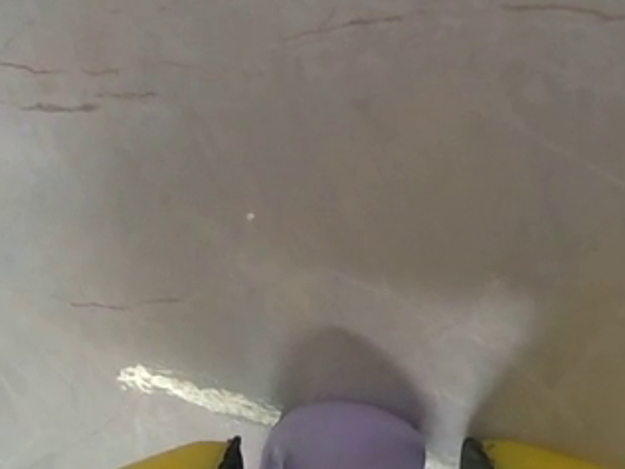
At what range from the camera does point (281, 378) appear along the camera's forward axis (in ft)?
0.31

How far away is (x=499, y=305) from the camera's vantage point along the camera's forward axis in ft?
0.26

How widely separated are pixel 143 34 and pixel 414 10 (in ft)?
0.09

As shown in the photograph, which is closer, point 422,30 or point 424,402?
point 422,30

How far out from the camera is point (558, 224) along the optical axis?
2.87 inches

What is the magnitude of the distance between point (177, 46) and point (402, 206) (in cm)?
2.8

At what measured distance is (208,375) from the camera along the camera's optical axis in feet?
0.33

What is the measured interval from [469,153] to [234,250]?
30mm

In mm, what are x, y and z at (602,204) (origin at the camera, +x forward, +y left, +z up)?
(70, -27, 3)

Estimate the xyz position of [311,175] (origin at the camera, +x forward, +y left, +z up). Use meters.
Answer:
(0.079, 0.000, 0.006)

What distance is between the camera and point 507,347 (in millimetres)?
82

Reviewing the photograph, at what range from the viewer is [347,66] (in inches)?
2.83

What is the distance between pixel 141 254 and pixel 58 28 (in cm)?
2.8

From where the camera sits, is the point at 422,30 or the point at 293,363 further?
the point at 293,363

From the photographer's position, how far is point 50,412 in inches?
4.55

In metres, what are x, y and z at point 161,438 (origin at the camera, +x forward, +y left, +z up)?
(0.110, 0.021, -0.028)

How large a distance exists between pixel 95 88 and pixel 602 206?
0.174 ft

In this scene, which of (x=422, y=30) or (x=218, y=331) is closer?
(x=422, y=30)

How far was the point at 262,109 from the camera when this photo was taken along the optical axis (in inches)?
3.04

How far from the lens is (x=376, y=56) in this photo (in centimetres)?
7.0
